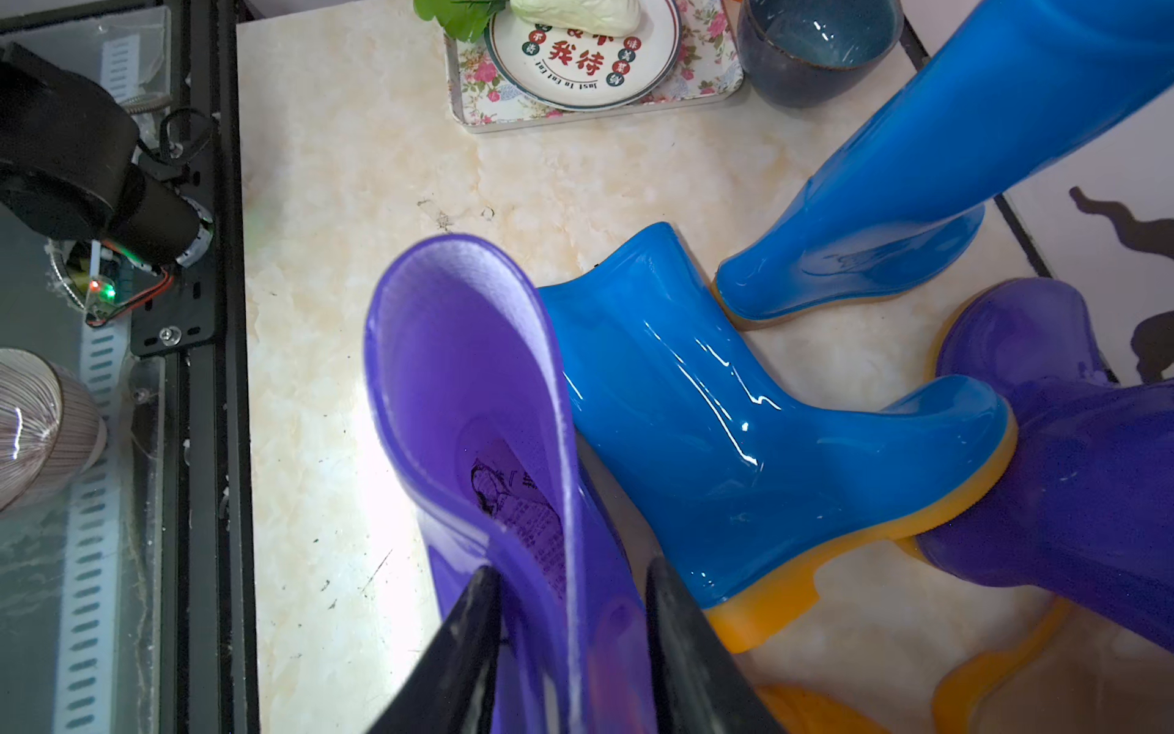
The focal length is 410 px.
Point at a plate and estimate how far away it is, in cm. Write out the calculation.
Pixel: (581, 72)
Endpoints: (495, 63), (678, 51)
Size in pixels = sqrt((678 - 495)**2 + (63 - 51)**2) = 183 px
Real size ~ 18.3 cm
Distance from the camera = focal length * real size / size in pixels = 410 * 18.3 / 183 = 41.0 cm
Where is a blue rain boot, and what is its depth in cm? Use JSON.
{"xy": [764, 482], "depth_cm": 27.4}
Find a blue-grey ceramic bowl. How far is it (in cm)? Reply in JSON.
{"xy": [813, 47], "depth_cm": 41.8}
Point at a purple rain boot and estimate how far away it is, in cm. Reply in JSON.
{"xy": [1029, 332], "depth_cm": 30.7}
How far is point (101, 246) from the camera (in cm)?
36.5
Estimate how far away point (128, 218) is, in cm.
30.8
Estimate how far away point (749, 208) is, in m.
0.391
